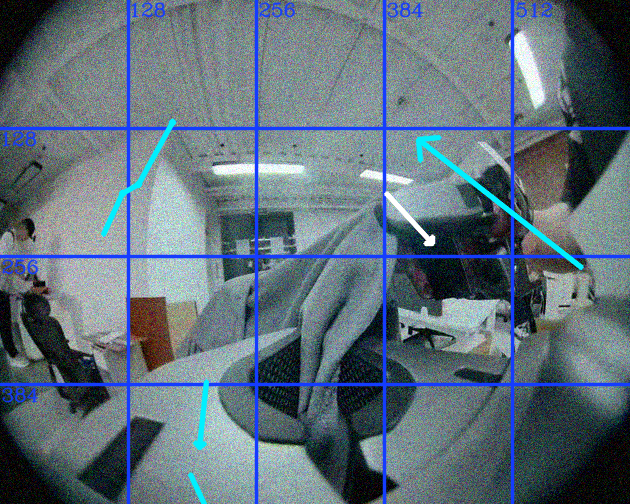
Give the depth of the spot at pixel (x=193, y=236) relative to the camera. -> 6.3 feet
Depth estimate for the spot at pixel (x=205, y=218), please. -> 9.0 feet
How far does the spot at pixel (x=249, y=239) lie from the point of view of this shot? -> 12.4 feet
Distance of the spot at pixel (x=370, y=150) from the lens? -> 7.4 feet
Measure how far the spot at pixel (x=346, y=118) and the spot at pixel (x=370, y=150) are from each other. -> 2.8 feet
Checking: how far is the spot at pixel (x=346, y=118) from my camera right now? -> 5.2 feet
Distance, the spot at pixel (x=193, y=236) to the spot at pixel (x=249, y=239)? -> 6.1 feet
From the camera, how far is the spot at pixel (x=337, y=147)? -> 7.1 feet
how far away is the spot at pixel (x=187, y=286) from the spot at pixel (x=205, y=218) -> 5.7 feet
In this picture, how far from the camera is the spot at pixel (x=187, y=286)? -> 5.3 feet
